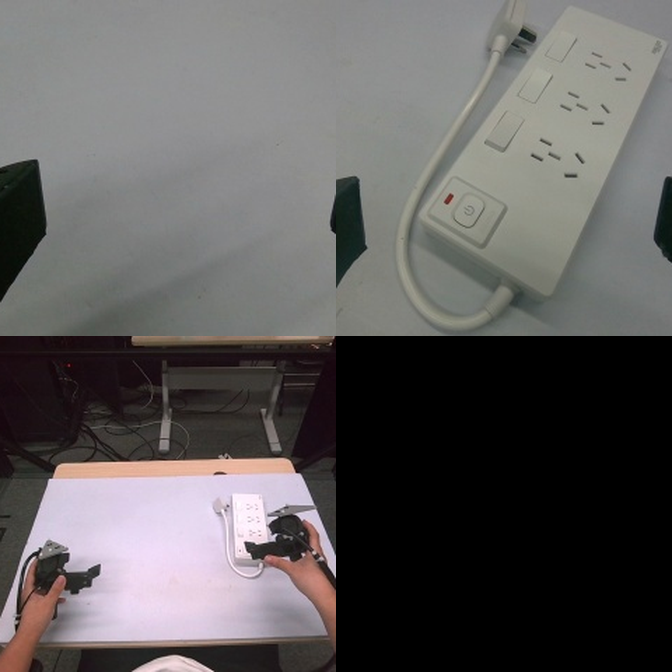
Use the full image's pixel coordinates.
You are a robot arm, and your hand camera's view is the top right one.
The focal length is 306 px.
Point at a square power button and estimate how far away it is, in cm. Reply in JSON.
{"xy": [469, 210], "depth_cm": 17.3}
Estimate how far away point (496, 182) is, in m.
0.183
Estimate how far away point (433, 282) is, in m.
0.182
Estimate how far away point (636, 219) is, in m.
0.198
